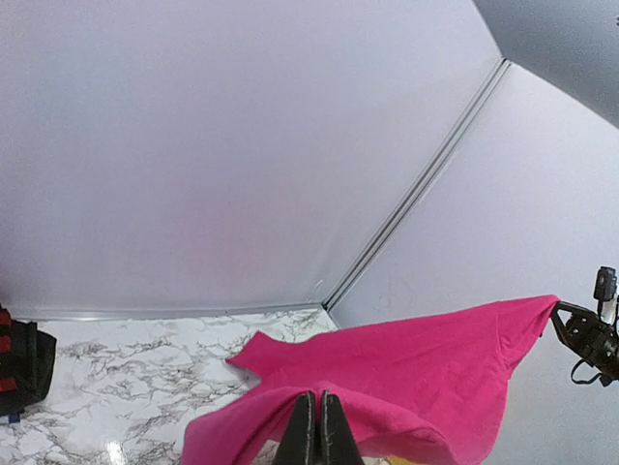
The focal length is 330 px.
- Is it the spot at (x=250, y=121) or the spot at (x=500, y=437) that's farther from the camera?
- The spot at (x=500, y=437)
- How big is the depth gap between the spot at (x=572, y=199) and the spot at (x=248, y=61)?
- Approx. 17.4 centimeters
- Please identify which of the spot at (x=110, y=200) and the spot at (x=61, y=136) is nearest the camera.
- The spot at (x=61, y=136)
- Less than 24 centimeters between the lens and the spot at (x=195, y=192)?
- No
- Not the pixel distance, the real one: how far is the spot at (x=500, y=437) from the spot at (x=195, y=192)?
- Approx. 91.5 centimeters
